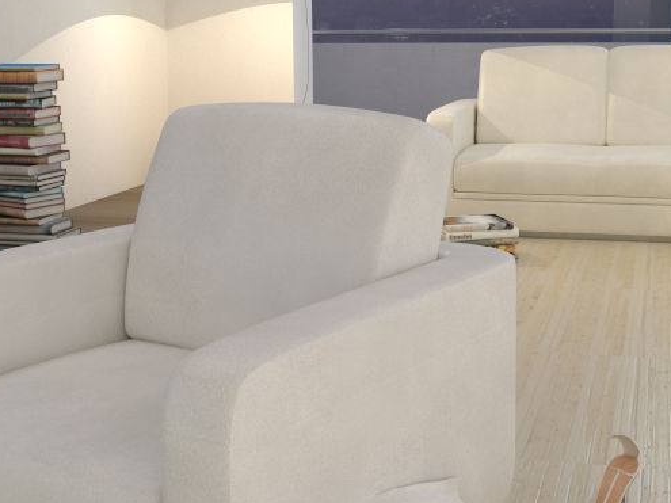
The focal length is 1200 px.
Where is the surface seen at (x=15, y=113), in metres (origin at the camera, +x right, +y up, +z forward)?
(-1.14, 0.49, 4.28)

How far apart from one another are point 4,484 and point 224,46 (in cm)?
465

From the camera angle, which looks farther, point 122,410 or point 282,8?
point 282,8

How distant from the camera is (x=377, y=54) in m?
9.85

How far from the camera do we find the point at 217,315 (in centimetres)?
232

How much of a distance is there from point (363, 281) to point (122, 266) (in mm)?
605

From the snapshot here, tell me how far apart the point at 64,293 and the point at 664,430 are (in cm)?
153

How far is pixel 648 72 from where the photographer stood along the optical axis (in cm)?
581

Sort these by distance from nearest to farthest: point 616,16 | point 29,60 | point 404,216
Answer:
point 404,216 < point 29,60 < point 616,16

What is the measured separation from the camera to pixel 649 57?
229 inches

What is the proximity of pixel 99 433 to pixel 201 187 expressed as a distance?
0.63 metres

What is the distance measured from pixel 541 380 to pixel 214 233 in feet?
4.63

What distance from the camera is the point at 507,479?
2.32m

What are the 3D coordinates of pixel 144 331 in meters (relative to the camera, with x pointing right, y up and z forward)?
(-0.39, -0.16, 2.45)

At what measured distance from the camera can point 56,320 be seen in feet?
7.78

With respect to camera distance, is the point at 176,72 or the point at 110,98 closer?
the point at 110,98

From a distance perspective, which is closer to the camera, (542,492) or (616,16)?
(542,492)

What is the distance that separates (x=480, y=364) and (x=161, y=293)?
664mm

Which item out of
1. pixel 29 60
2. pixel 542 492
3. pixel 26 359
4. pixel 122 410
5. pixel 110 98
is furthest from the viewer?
pixel 110 98

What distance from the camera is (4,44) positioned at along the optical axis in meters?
4.85

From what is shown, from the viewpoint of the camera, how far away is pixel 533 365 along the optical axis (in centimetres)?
357

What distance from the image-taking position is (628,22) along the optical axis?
26.9 ft

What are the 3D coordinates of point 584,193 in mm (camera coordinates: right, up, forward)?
(1123, 263, 5390)
